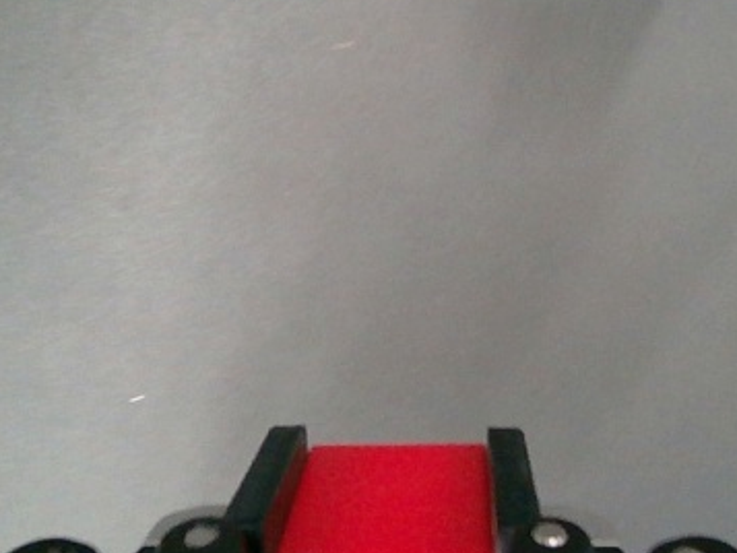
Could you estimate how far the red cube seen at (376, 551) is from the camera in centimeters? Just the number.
12.5

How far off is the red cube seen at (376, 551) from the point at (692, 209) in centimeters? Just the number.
20.0

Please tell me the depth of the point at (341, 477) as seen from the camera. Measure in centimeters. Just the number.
14.4

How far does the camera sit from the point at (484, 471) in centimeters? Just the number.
14.1

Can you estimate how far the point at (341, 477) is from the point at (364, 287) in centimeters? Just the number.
14.6

